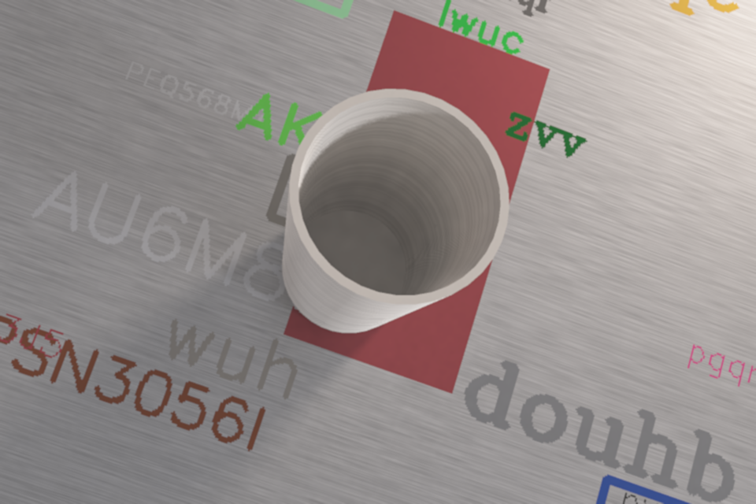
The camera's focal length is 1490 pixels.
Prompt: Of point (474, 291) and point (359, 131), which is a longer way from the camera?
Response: Point (474, 291) is further away.

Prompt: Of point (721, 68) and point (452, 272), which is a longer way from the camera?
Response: Point (721, 68) is further away.

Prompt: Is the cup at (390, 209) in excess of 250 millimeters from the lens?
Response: Yes.

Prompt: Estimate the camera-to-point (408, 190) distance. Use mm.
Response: Close to 553 millimeters.

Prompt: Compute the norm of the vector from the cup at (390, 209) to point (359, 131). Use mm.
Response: About 67 millimeters, straight-line.

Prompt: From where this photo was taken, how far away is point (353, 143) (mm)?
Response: It's 523 millimeters away.

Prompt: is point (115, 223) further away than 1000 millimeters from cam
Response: No.

